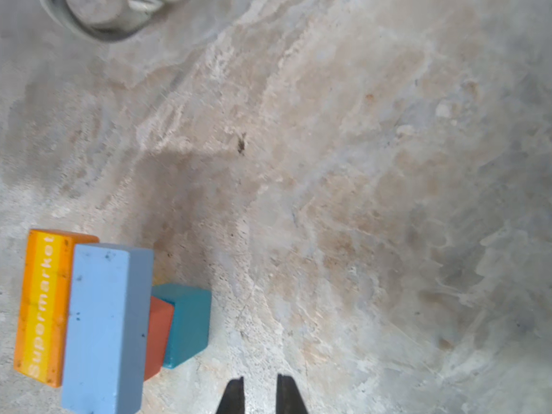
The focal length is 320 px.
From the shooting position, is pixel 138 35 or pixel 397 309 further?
pixel 138 35

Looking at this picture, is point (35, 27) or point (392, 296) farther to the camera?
point (35, 27)

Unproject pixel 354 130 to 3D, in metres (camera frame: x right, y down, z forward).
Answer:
(0.035, -0.033, 0.151)

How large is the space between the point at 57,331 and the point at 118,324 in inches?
1.32

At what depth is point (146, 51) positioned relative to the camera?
7.73 inches

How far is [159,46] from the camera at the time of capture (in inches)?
7.59

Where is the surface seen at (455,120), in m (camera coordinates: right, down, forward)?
(0.074, -0.033, 0.137)

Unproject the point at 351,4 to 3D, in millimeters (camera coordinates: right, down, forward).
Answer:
(35, -89, 156)

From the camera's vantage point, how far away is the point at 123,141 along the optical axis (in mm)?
198

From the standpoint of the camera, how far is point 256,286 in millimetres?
161

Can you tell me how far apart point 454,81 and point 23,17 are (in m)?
0.303

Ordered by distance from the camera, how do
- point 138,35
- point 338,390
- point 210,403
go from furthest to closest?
point 138,35, point 210,403, point 338,390

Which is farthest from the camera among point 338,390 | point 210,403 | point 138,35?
point 138,35

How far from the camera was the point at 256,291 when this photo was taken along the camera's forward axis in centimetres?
16.0

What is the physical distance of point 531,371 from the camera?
122mm

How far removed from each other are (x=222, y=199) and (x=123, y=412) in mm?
98

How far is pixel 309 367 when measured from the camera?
5.87 inches

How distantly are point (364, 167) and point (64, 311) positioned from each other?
139 mm

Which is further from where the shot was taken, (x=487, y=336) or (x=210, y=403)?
(x=210, y=403)

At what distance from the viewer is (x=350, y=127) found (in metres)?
0.151

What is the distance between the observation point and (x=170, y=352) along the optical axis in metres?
0.140

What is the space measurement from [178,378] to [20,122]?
214 mm
